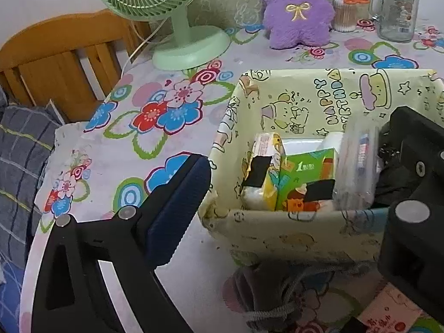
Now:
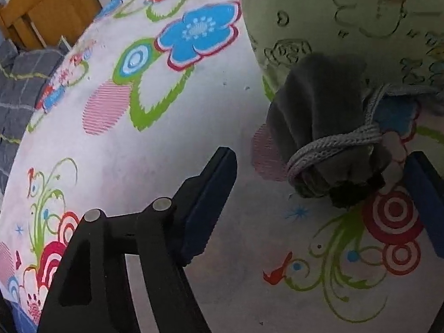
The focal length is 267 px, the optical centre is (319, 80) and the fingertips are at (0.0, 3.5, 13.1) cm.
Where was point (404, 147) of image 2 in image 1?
[318, 300]
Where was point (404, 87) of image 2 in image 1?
[320, 269]
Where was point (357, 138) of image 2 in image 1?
[276, 313]
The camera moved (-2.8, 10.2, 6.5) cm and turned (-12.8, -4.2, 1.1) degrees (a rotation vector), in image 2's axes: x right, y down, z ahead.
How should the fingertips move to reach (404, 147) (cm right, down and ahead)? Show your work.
Same point in image 1: (318, 300)
Lens distortion: too large to triangulate
Depth: about 13.0 cm
Right of the camera: about 4.4 cm
Down from the camera: about 3.5 cm
From the fingertips = (right, down, depth) - fingertips = (4.4, 3.5, 13.0) - (0.0, 3.5, 13.1) = (4.4, 0.0, -0.1) cm
Between the fingers? maybe
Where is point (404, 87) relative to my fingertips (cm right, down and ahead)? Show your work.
Same point in image 1: (320, 269)
Lens distortion: too large to triangulate
Depth: about 14.1 cm
Right of the camera: about 4.7 cm
Down from the camera: about 0.4 cm
From the fingertips = (right, down, depth) - fingertips = (4.7, 0.4, 14.1) - (0.0, 3.5, 13.1) = (4.7, -3.1, 1.0) cm
Between the fingers? no
